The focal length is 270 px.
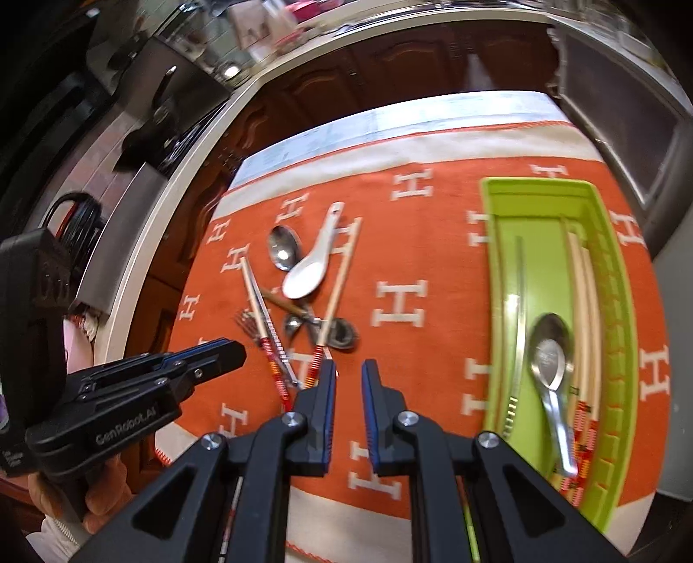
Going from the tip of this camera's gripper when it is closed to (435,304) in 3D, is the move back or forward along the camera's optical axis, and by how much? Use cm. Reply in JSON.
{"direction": "forward", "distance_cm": 9.4}

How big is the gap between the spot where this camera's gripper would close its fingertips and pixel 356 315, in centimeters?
12.5

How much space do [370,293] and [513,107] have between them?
1.265ft

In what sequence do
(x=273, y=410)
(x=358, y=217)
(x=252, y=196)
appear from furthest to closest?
(x=252, y=196)
(x=358, y=217)
(x=273, y=410)

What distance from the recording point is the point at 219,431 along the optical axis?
26.8cm

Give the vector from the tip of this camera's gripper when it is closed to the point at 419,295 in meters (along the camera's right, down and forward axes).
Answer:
(0.063, -0.039, 0.104)

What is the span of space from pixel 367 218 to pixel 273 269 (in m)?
0.135

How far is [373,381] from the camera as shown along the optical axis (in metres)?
0.103

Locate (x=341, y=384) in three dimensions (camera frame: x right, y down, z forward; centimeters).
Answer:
(-0.6, 7.8, 23.1)

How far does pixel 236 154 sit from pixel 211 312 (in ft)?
1.835

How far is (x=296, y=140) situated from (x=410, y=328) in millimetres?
457

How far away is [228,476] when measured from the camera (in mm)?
61

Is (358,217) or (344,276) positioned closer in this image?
(344,276)

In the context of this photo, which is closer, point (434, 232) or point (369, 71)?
point (434, 232)

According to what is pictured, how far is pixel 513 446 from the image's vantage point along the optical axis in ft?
0.485

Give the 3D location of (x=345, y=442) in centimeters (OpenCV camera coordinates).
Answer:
(-0.2, 12.6, 20.8)

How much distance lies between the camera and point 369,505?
175 mm

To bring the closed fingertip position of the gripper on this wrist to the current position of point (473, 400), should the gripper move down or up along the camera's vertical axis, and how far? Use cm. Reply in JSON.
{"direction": "down", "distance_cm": 4.3}

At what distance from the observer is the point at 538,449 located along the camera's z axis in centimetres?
13.7

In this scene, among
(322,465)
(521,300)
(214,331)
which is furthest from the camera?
(214,331)

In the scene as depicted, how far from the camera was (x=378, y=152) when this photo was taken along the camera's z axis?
33.3cm

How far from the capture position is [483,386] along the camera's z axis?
180 millimetres

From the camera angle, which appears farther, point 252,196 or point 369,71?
point 369,71

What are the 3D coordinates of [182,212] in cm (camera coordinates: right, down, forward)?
(-38.4, -20.0, 50.8)

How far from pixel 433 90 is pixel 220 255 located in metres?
0.899

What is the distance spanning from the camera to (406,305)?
0.769ft

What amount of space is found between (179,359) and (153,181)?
1.914ft
